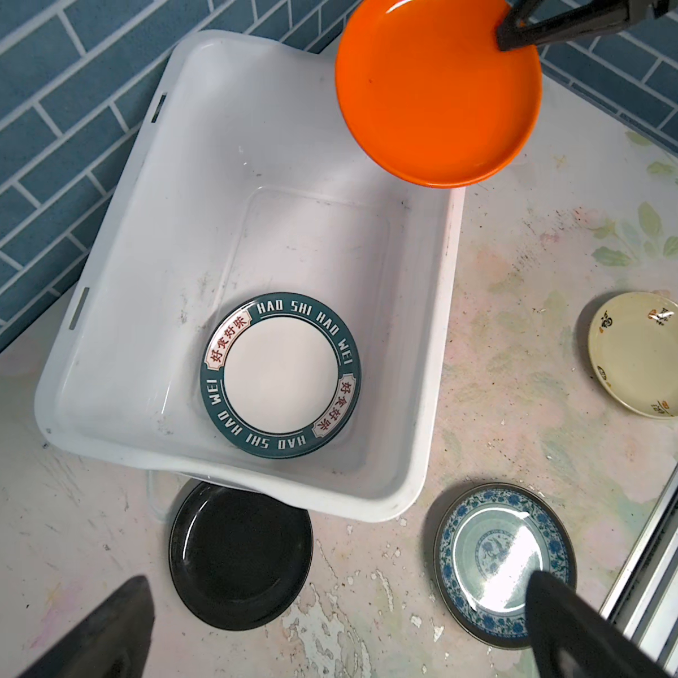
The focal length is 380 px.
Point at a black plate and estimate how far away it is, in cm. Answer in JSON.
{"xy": [240, 538], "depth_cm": 40.7}
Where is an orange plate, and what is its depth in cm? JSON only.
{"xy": [439, 100], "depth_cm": 28.3}
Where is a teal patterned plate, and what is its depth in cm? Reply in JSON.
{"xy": [500, 538], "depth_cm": 41.7}
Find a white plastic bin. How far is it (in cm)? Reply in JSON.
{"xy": [255, 205], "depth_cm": 51.3}
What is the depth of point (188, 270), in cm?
45.7
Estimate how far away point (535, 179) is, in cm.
53.6
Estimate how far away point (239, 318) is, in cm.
44.8
